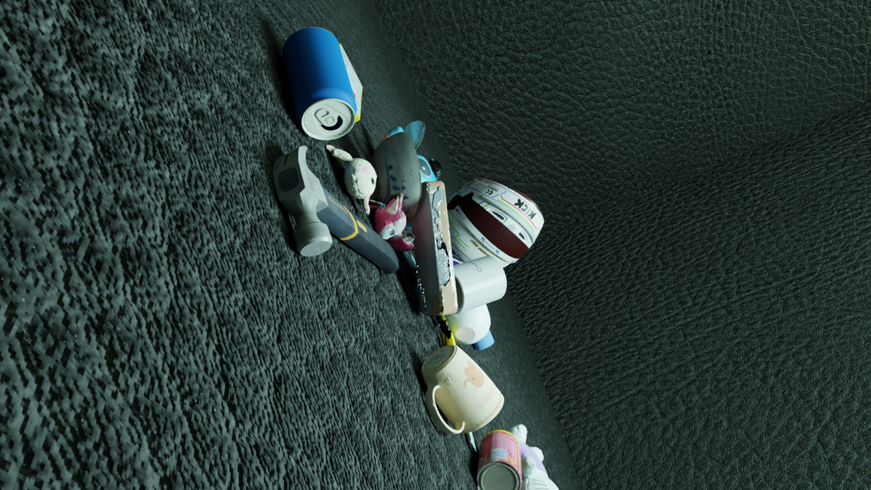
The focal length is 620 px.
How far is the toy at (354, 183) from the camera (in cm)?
90.3
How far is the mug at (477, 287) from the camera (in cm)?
112.9
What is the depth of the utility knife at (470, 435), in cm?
105.2
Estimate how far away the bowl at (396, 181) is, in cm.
101.3
